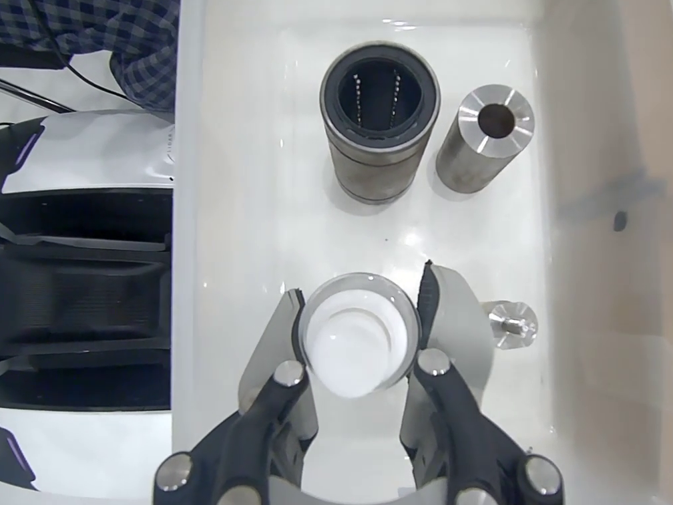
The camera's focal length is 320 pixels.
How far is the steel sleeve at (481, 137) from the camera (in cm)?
15.6
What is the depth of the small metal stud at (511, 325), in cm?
15.7
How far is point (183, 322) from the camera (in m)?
0.098
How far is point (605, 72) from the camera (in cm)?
14.8
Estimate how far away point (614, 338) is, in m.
0.151
